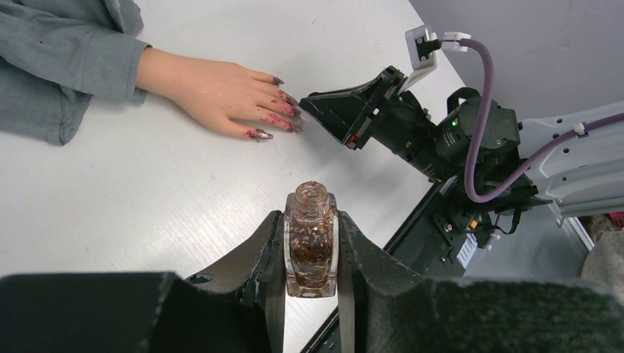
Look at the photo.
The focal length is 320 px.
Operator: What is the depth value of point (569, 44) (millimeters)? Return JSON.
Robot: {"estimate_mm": 582}
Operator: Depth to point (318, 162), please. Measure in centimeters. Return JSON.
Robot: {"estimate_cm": 46.0}
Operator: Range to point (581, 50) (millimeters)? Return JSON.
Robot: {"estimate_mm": 577}
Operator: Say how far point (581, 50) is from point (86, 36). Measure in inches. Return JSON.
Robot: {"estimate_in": 30.0}
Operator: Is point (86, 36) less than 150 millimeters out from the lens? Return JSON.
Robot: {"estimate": false}
